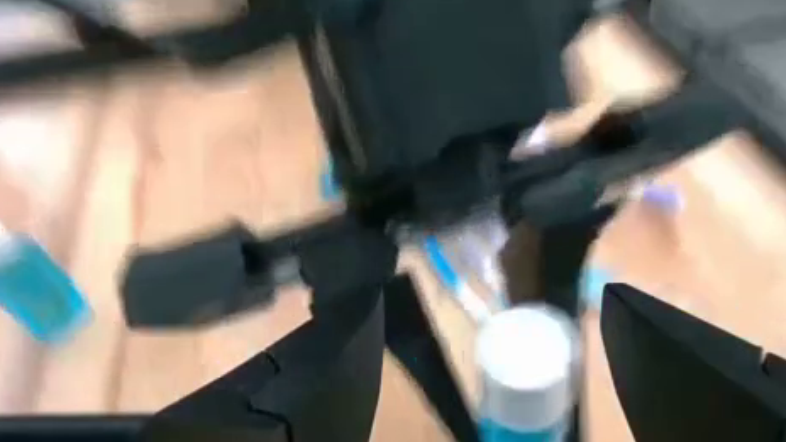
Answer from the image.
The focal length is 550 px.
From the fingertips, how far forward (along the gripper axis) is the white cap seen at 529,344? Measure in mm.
That'd be 11 millimeters.
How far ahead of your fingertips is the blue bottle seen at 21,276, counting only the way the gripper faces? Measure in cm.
Roughly 18.9 centimeters.
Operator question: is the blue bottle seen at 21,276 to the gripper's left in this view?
yes
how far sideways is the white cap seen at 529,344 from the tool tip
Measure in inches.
Roughly 0.4 inches to the right for the white cap seen at 529,344.
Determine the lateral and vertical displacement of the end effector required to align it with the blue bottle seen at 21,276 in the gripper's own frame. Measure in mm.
To line the gripper up with the blue bottle seen at 21,276 in its own frame, it should move 258 millimeters to the left and 93 millimeters down.
